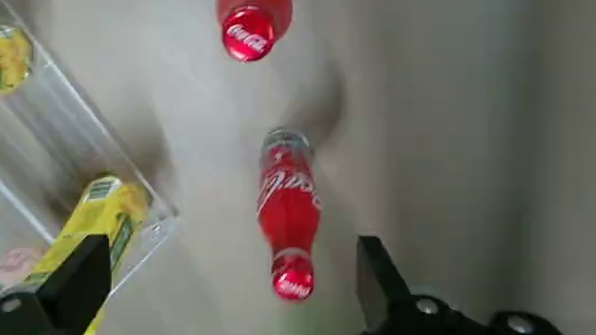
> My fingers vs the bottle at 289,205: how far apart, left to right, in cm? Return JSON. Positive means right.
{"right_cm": 3.0}
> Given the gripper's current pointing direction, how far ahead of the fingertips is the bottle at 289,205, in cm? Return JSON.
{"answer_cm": 16.8}
